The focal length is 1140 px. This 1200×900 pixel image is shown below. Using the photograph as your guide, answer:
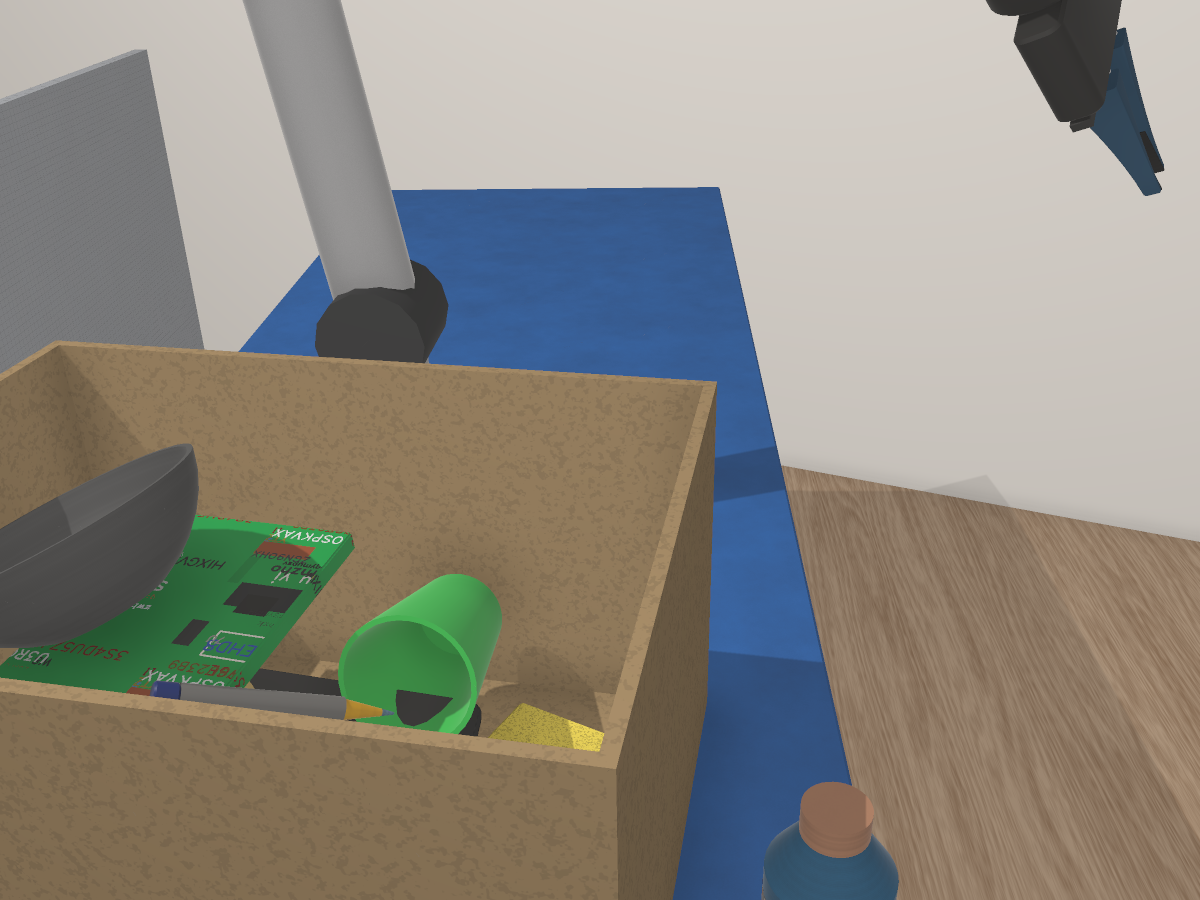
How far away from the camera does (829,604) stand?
2421 millimetres

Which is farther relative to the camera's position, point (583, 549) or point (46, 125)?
point (46, 125)

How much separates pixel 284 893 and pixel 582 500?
29.7 cm

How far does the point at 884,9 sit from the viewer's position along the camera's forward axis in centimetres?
240.3

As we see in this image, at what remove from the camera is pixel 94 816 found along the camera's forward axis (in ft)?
1.357

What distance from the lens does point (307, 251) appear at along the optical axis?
3326 mm

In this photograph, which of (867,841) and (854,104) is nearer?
(867,841)

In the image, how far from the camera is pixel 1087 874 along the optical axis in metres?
1.769

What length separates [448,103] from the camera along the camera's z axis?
2.926 m

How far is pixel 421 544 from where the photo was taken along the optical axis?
2.279 ft

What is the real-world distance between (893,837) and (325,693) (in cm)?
144.8

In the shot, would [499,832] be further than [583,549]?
No

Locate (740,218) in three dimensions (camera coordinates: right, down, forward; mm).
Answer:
(338, -557, 2734)

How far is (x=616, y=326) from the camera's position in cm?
129.5

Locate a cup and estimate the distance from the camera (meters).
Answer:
(425, 652), 0.683 meters

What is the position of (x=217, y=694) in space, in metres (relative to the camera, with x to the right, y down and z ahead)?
(-0.179, 0.115, 0.532)

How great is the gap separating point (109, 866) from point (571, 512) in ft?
1.030

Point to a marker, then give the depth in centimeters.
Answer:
[268, 700], 54.3 centimeters

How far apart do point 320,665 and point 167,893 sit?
326mm
